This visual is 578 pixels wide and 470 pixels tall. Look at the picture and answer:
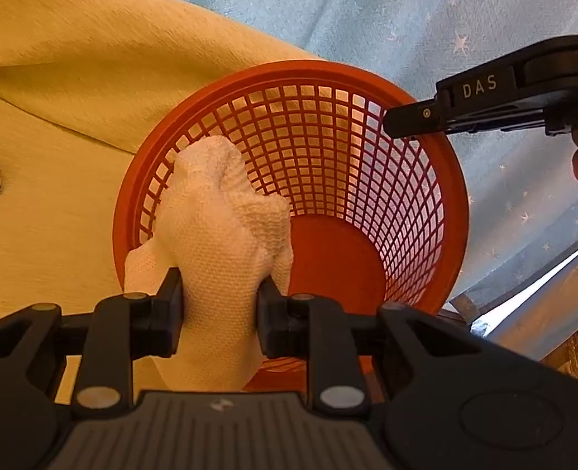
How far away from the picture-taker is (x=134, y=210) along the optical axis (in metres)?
0.247

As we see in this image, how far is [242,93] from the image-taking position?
0.894 ft

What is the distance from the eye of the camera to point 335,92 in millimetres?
275

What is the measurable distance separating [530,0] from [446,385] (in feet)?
2.040

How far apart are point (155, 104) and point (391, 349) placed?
37.8cm

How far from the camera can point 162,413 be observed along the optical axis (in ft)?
0.197

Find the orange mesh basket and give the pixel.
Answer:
(428,180)

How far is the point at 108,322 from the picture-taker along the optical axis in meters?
0.087

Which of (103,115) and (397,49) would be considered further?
(397,49)

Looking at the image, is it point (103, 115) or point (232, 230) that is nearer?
point (232, 230)

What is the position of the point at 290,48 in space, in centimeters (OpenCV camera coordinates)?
(0.5, -17.8, 38.3)

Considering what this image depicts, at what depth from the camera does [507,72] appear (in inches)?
5.86

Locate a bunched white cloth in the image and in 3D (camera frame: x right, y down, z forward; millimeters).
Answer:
(227, 230), at (-19, -1, 132)

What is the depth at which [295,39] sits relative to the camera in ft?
1.724

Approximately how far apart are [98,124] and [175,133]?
0.623 ft

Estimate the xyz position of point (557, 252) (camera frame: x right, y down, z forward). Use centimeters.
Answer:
(63.9, 6.2, 85.9)

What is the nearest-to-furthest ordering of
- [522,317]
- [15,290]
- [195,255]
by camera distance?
1. [195,255]
2. [15,290]
3. [522,317]

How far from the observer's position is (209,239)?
5.15 inches

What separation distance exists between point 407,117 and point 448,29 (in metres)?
0.387
